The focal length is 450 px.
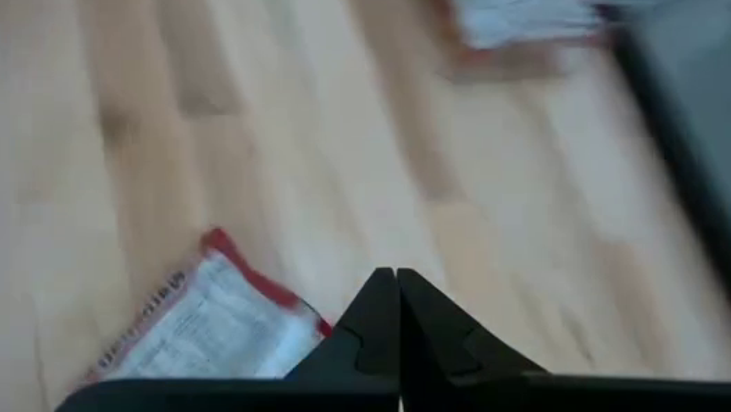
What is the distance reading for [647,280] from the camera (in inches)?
13.62

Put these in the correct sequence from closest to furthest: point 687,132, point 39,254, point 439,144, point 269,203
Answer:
point 39,254 < point 269,203 < point 439,144 < point 687,132

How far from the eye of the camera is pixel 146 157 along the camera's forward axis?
24.9 cm

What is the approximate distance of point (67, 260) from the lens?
219mm

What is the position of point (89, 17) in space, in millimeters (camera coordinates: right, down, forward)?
(-165, -113, 262)

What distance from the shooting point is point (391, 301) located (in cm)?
8.6

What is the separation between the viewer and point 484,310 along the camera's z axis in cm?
29.1

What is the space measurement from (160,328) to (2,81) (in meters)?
0.161

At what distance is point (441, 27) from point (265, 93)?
0.505ft

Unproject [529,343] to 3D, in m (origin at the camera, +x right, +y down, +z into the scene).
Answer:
(0.105, 0.089, 0.295)

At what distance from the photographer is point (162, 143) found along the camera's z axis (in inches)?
10.03

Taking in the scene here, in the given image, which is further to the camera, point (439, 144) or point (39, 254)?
point (439, 144)

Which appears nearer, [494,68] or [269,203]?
[269,203]

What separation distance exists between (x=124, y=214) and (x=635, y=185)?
14.72 inches

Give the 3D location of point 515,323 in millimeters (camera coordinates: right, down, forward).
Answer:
(97, 76, 296)

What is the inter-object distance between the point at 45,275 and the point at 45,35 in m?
0.140

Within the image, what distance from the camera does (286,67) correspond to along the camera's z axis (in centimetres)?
29.8

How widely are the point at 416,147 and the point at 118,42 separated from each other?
0.198 metres

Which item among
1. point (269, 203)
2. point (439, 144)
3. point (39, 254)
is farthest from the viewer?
point (439, 144)

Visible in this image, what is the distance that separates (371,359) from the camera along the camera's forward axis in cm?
6.4

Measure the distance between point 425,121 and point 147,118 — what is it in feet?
0.592

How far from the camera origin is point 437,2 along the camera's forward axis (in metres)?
0.350

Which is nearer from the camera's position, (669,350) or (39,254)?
(39,254)
